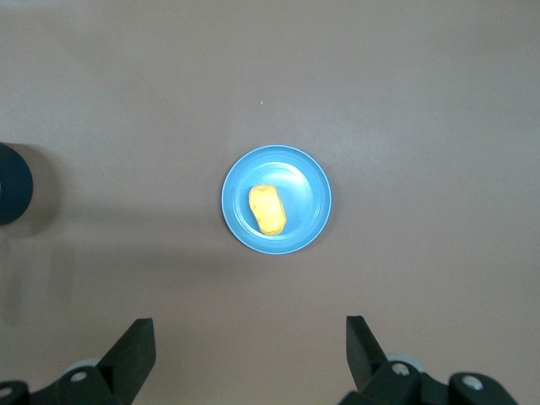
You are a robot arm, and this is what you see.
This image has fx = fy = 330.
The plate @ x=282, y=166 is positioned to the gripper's right.
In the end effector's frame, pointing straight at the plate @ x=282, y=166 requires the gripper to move up.
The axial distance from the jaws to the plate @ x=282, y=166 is 439 mm.
